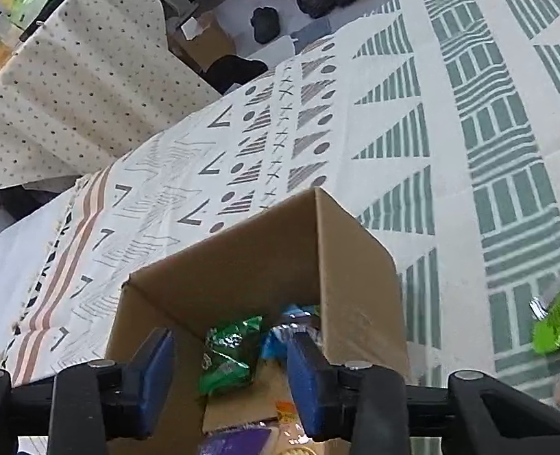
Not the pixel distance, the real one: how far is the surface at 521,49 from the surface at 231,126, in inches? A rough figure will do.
14 in
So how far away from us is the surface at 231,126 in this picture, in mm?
628 mm
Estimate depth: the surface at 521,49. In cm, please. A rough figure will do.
37 cm
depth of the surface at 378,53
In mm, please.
507 mm
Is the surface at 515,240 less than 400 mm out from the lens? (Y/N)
Y
